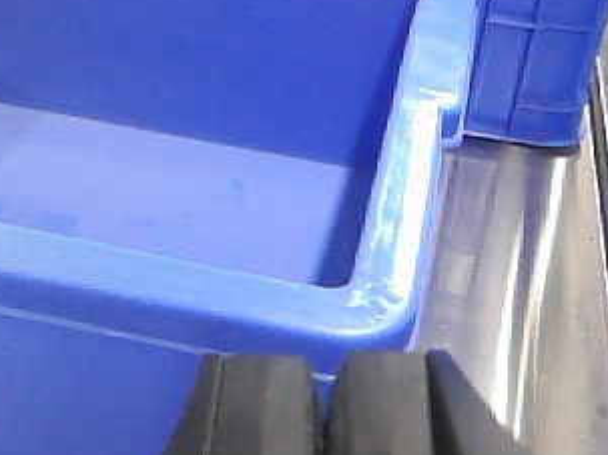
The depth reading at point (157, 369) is 0.260 meters.
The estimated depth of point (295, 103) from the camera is 0.585 meters.
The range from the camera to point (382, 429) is 0.099 meters.
